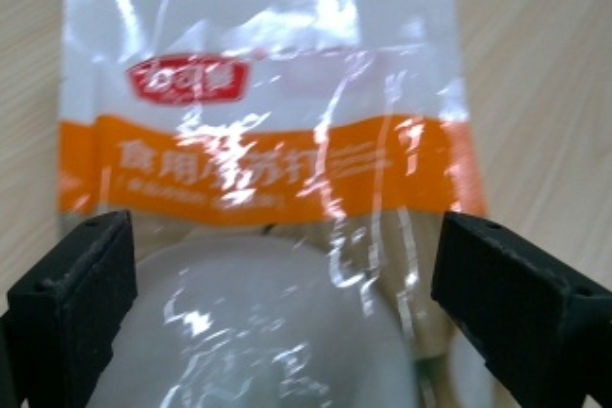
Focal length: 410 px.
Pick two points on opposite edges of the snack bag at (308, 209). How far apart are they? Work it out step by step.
Real size ~ 13.8 cm
Opposite edges: (61, 209), (482, 209)
Apparent size = 482 - 61 = 421 px
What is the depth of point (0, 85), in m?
0.19
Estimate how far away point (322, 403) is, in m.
0.11
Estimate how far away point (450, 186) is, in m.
0.14
